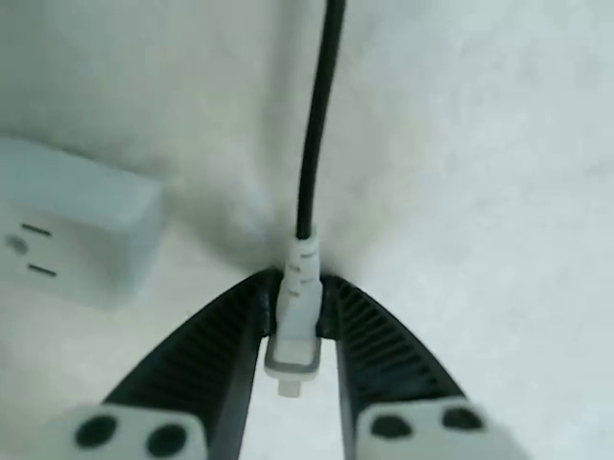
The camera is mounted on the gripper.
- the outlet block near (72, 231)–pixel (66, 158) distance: 2 cm.
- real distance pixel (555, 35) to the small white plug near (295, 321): 8 cm.
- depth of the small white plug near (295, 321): 11 cm.
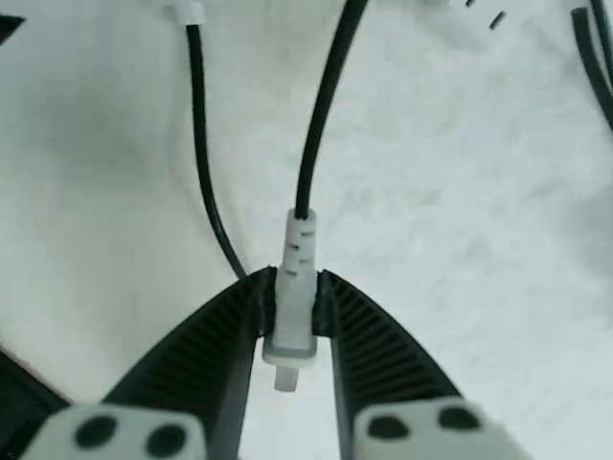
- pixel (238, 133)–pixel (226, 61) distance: 3 cm.
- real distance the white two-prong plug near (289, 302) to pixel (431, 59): 11 cm.
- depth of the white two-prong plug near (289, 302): 12 cm.
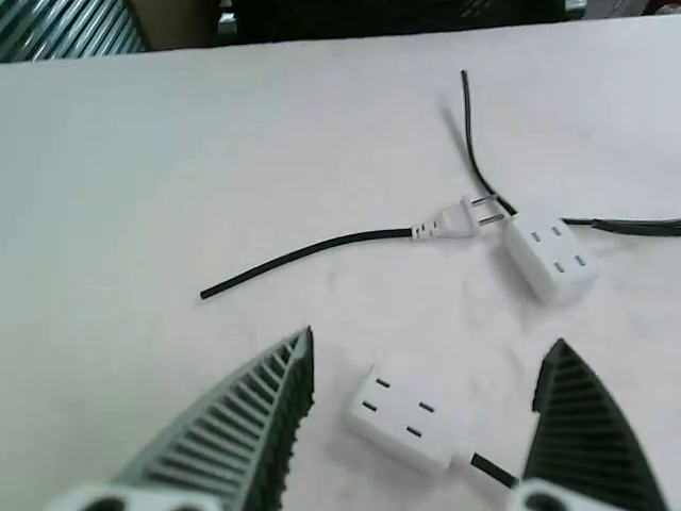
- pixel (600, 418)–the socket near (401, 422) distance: 14 cm.
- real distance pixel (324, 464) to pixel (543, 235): 16 cm.
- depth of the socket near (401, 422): 22 cm.
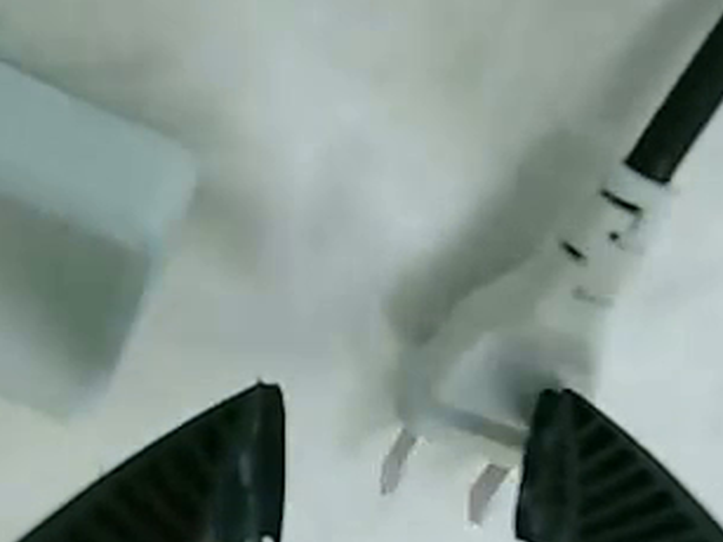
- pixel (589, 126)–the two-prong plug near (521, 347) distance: 3 cm.
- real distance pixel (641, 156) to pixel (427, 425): 4 cm.
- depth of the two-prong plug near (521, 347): 13 cm.
